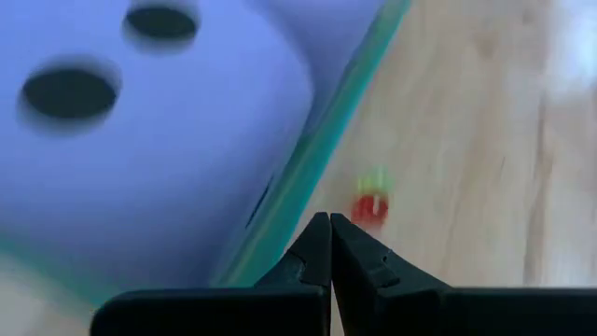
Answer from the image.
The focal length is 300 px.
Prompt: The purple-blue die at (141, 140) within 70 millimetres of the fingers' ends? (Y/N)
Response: N

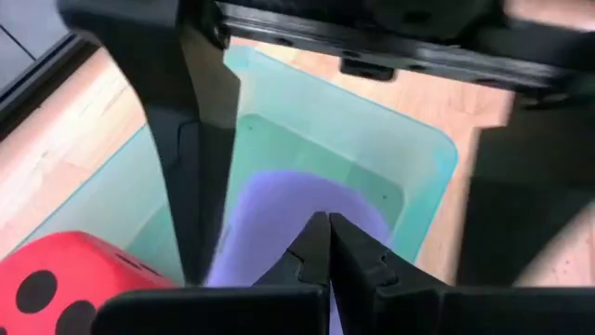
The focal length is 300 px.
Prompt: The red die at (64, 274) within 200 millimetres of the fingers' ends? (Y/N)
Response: Y

